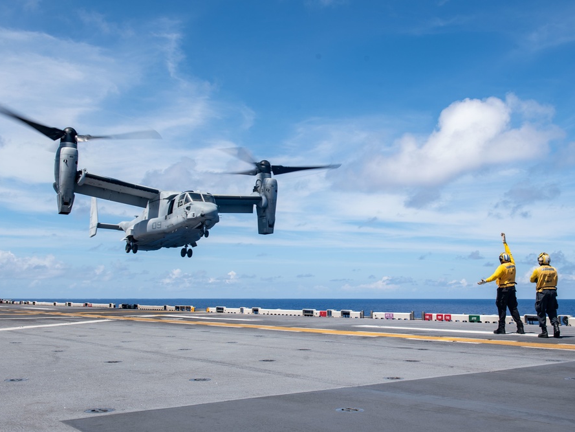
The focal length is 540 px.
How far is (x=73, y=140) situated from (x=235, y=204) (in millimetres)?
15780

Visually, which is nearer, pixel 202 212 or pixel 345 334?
pixel 345 334

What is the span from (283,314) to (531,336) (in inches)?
827

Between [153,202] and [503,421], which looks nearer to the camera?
[503,421]

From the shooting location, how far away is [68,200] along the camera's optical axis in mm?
37053

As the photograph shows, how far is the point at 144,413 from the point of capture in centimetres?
592

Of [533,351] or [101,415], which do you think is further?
[533,351]

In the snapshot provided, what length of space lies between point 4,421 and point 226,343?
842 centimetres

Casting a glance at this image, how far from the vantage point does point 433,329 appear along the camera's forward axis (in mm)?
17825

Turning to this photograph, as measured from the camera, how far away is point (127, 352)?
11859mm

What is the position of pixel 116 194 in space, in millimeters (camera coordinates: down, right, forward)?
(-1798, -14377, 45684)

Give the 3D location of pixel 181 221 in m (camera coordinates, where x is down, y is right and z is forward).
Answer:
(0.36, -7.39, 37.84)

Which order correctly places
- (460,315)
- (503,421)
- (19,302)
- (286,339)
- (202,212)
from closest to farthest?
1. (503,421)
2. (286,339)
3. (460,315)
4. (202,212)
5. (19,302)

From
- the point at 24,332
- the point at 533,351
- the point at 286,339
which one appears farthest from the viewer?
the point at 24,332

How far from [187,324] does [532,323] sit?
1456cm

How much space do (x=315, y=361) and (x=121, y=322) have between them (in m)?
15.4

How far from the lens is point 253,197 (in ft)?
155

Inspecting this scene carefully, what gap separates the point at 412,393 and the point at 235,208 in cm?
4351

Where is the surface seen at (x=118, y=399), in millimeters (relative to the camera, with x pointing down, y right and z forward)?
(2264, -2097, 6716)

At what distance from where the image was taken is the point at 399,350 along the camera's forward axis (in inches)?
472

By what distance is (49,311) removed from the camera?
40.6 m

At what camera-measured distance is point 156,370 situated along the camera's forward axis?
9.06m

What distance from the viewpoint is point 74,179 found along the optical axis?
37.3m
